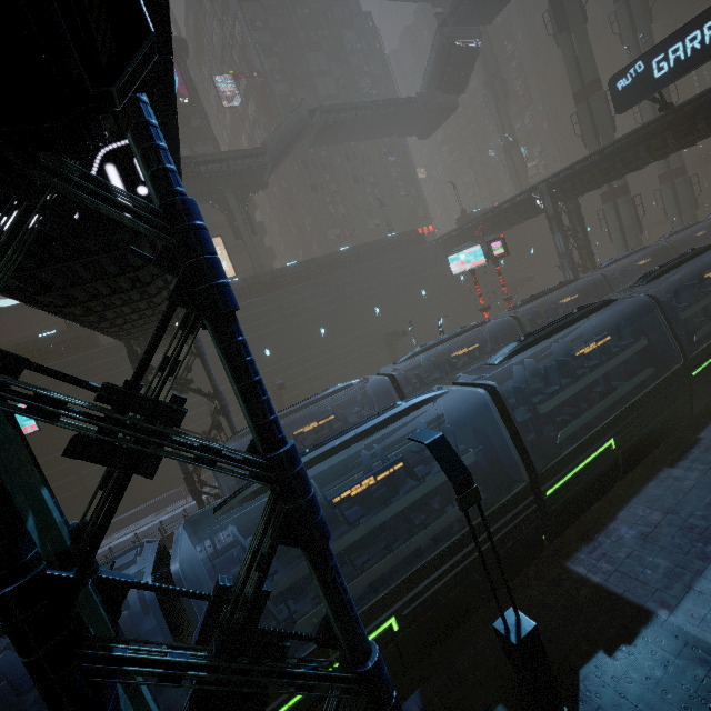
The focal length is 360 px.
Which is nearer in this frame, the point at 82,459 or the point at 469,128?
the point at 82,459

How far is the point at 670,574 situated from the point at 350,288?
29696 mm

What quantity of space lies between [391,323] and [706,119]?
24498 millimetres

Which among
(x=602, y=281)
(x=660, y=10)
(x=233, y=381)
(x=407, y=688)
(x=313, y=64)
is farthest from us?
(x=660, y=10)

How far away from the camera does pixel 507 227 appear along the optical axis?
104 ft

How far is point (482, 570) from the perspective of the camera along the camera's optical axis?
862 cm

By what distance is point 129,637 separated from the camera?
726 centimetres

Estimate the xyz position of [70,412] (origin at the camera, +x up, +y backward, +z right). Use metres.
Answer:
(-0.56, -3.46, -2.77)

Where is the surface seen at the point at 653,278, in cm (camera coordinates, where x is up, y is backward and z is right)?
(303, -1397, 1172)

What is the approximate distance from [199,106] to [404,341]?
3548 cm

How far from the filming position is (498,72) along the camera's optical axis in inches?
1877

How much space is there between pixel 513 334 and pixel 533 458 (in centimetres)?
1137

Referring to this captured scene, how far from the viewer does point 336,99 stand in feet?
148

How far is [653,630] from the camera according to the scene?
23.0 ft

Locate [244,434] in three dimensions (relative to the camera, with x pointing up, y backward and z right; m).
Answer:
(-3.10, -13.88, -4.32)

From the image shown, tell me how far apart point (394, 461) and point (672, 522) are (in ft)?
25.1

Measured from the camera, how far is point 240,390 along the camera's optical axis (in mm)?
4156

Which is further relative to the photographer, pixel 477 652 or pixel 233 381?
pixel 477 652

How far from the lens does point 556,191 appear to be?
2633cm

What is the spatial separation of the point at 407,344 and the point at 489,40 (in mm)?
44025

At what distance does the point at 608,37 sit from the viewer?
6975cm

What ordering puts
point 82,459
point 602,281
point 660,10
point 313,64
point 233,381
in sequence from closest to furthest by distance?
point 82,459, point 233,381, point 602,281, point 313,64, point 660,10

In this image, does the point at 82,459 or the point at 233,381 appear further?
the point at 233,381
